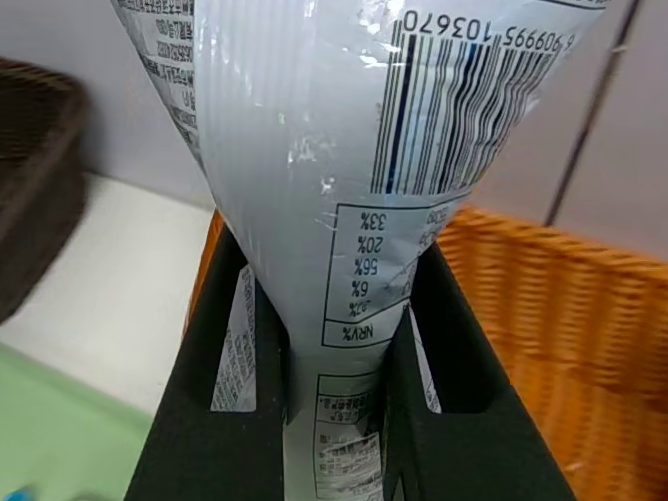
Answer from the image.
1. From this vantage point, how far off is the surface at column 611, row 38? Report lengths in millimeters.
274 mm.
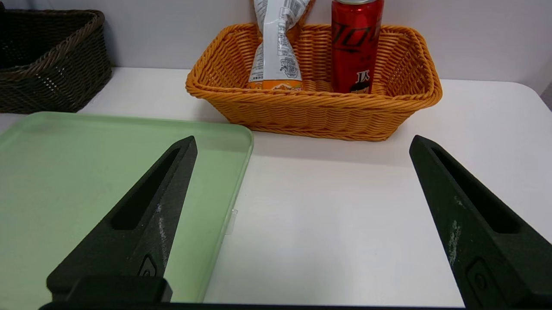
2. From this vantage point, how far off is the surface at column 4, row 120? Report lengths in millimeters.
453 mm.
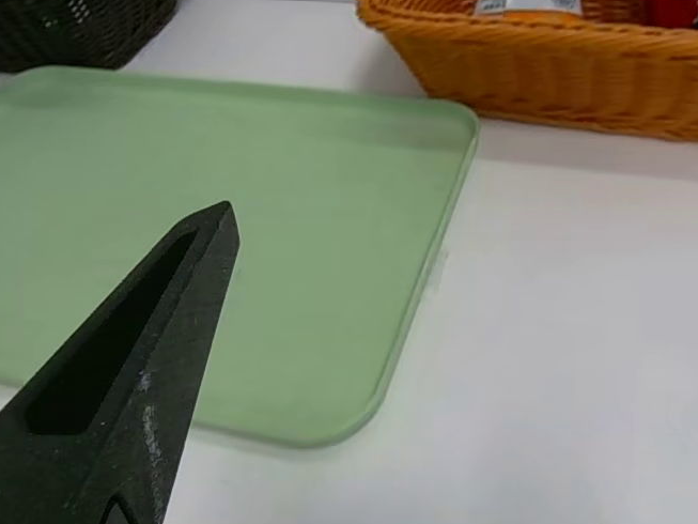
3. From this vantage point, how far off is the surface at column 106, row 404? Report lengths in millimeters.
85 mm.
